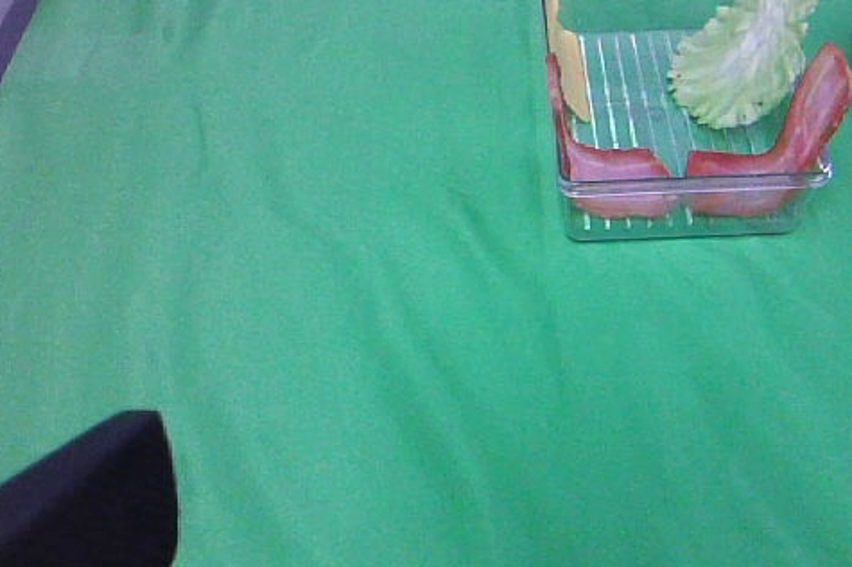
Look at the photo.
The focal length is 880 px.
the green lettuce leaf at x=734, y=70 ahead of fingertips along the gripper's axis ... 39.5 centimetres
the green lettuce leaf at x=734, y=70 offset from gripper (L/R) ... Right 12.1 centimetres
